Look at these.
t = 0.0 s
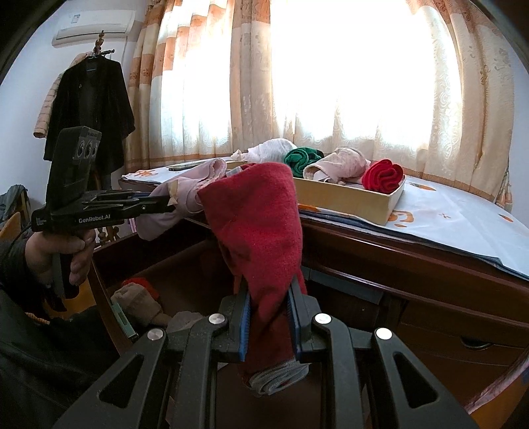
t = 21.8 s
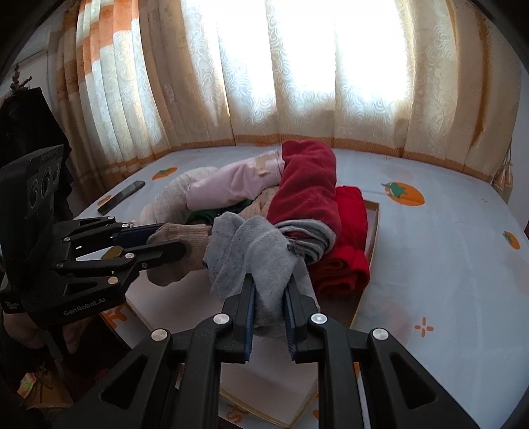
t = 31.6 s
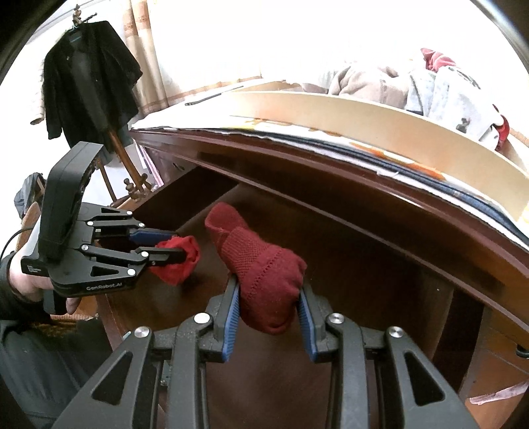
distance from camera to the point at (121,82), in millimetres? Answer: 741 mm
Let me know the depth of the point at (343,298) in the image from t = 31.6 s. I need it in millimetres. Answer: 169 mm
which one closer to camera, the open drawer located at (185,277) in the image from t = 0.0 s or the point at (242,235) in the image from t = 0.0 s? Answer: The point at (242,235) in the image from t = 0.0 s
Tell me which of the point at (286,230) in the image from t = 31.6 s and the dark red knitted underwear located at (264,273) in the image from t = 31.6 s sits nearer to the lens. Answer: The dark red knitted underwear located at (264,273) in the image from t = 31.6 s
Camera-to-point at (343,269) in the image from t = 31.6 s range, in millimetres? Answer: 191 mm
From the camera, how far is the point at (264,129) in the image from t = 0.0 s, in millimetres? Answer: 802 mm
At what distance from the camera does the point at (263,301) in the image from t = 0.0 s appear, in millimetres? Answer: 99 mm
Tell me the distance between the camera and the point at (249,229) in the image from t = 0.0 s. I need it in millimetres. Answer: 110 mm
